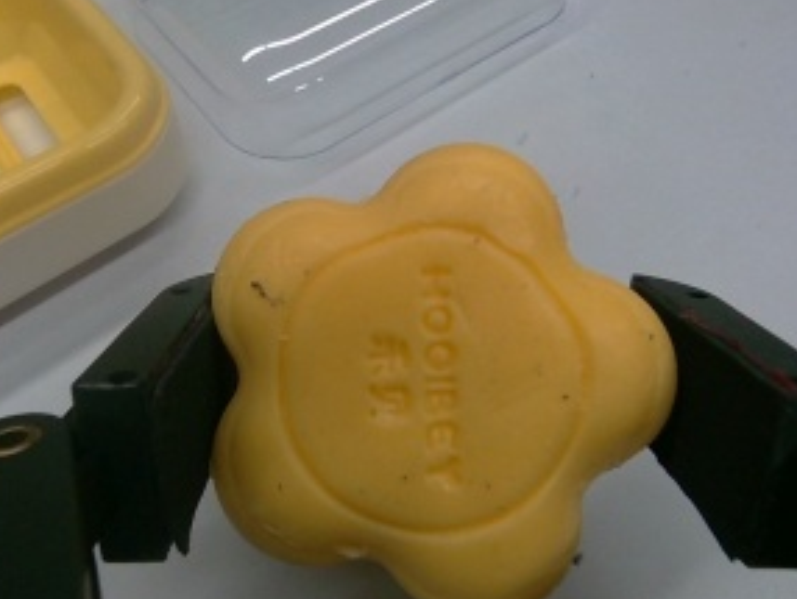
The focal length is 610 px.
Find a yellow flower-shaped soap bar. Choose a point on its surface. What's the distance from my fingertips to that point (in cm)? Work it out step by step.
Where the fingertips would meet: at (422, 319), depth: about 11.4 cm
Yellow flower-shaped soap bar: at (455, 363), depth: about 7.0 cm
Ahead = object depth - fingertip depth = 7.0 - 11.4 = -4.4 cm
Right of the fingertips: about 0.0 cm
Down from the fingertips: about 0.2 cm
Straight-line distance = sqrt(ahead^2 + right^2 + down^2) = sqrt((-4.4)^2 + 0.0^2 + 0.2^2) = 4.4 cm
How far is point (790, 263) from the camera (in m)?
0.152
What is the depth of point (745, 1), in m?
0.204
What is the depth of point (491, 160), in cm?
7.6
